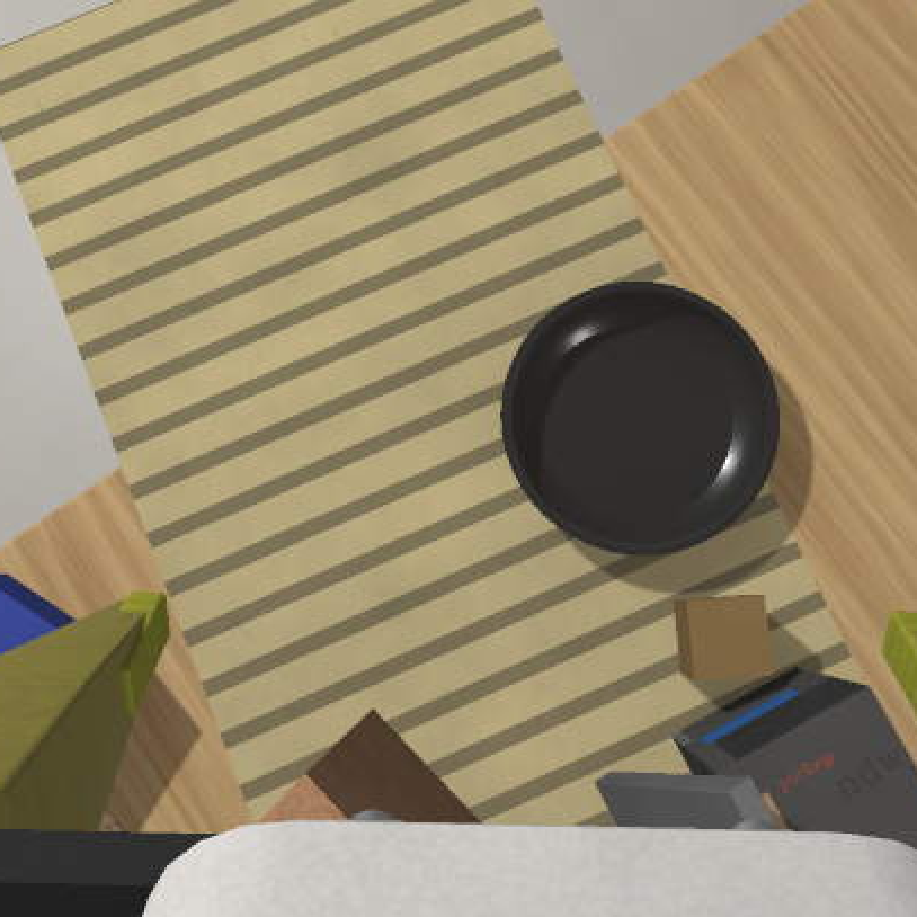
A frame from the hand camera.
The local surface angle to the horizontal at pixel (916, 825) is 0 degrees.
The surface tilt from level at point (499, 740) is 0 degrees.
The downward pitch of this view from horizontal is 82 degrees.
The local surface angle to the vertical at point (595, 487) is 90 degrees.
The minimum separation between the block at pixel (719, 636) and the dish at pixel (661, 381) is 0.7 in.
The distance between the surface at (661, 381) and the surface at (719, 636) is 4.0 in.
